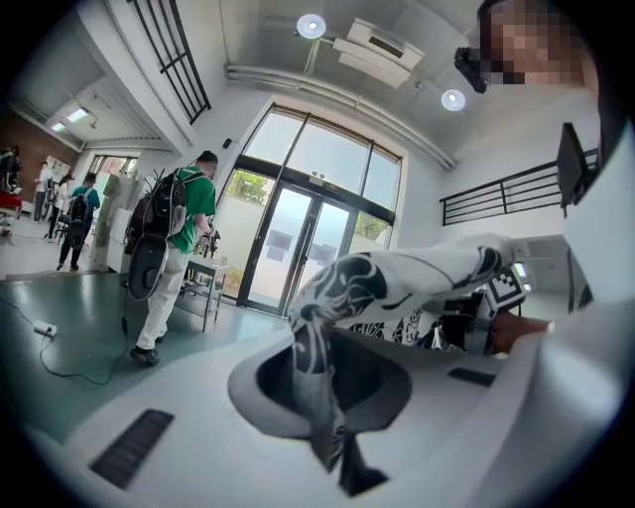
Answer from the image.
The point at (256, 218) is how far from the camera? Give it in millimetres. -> about 2531 mm
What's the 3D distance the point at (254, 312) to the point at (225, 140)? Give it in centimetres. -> about 316 cm
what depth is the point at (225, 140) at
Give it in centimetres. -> about 211 cm
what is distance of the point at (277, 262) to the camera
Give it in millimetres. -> about 2588 mm
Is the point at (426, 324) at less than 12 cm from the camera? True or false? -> false
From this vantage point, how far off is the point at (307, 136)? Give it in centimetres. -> about 277 cm
